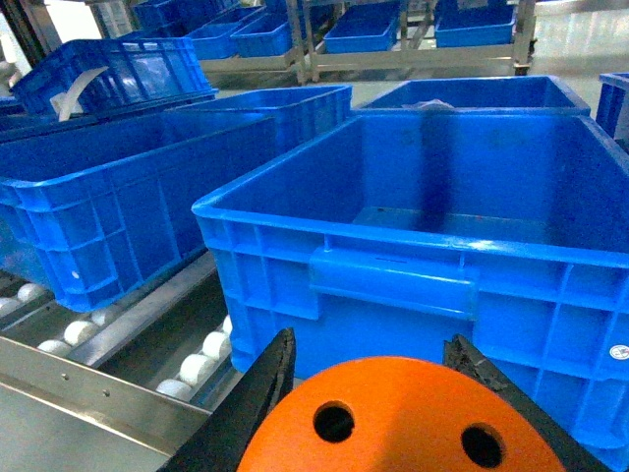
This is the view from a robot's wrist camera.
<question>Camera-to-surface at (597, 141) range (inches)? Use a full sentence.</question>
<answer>The surface at (597, 141) has a depth from the camera of 16.8 inches.</answer>
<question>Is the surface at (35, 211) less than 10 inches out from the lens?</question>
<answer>No.</answer>
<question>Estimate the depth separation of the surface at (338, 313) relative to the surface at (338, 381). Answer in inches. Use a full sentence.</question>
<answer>In this image, the surface at (338, 313) is behind the surface at (338, 381) by roughly 9.0 inches.</answer>
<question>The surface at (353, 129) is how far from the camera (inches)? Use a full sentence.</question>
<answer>Relative to the camera, the surface at (353, 129) sits at a depth of 24.2 inches.</answer>
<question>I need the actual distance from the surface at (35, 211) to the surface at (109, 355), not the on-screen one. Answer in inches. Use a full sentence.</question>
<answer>The actual distance between the surface at (35, 211) and the surface at (109, 355) is close to 7.0 inches.</answer>
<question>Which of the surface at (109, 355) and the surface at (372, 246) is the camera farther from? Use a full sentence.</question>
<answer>Out of the surface at (109, 355) and the surface at (372, 246), the one further from the camera is the surface at (109, 355).</answer>
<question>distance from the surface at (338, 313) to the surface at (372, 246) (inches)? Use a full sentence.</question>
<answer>Taking depth into account, the surface at (338, 313) and the surface at (372, 246) are 2.7 inches apart.</answer>
